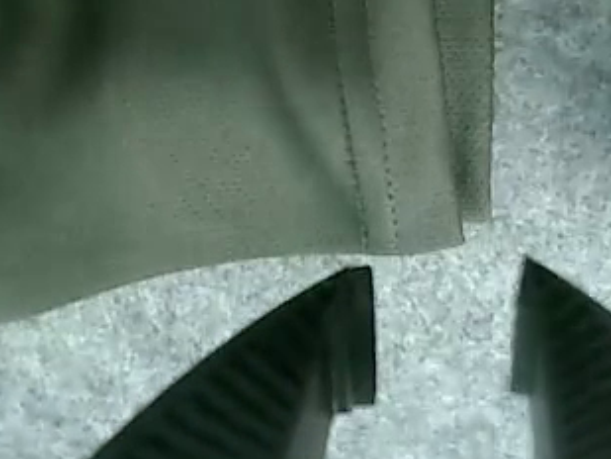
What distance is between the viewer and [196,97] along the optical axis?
16.5 cm

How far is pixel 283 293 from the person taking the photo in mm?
190

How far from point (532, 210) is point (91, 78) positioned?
9.0 cm

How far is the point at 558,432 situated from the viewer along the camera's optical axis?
95mm

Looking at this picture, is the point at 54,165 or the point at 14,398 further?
the point at 14,398

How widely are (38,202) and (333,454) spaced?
0.286 ft

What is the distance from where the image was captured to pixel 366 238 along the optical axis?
0.177 metres

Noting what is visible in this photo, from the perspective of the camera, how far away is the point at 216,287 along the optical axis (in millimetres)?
188

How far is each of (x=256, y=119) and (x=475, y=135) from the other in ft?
0.141

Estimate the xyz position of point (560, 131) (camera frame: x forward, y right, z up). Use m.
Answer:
(0.174, 0.051, 0.019)

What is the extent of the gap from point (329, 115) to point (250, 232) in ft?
0.097

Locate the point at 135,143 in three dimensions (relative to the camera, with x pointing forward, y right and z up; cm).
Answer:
(16.9, -3.1, 1.6)

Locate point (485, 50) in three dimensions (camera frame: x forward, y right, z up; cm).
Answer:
(16.5, 3.4, 3.4)

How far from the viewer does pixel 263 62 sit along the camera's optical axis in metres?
0.161

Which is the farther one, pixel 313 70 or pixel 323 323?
pixel 313 70

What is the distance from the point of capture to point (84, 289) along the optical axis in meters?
0.183

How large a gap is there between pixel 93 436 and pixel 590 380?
0.424ft

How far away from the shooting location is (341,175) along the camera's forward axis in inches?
6.74

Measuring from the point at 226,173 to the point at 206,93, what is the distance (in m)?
0.016

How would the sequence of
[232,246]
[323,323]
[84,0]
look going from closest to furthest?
[323,323]
[84,0]
[232,246]

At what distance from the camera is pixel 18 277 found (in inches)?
7.06

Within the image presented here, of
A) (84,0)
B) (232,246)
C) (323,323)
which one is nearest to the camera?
(323,323)

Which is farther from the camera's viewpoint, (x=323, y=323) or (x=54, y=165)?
(x=54, y=165)
